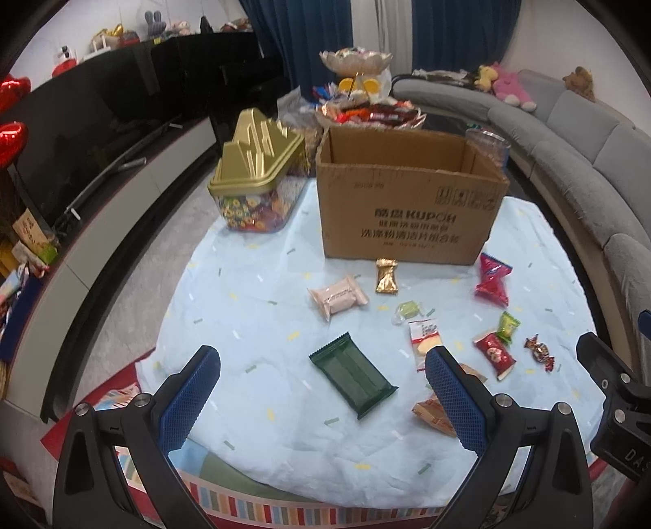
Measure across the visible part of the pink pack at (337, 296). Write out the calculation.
Actual span ≈ 5.9 cm
Opposite edges: (317, 305), (360, 287)
Apparent span = √((360 − 317)² + (305 − 287)²) = 47 px
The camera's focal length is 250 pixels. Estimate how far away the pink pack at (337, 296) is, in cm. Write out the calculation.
Depth = focal length × actual span / apparent span = 250 × 5.9 / 47 = 31.4 cm
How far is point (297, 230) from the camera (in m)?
0.418
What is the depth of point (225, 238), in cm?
42.2
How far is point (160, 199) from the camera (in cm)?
112.8
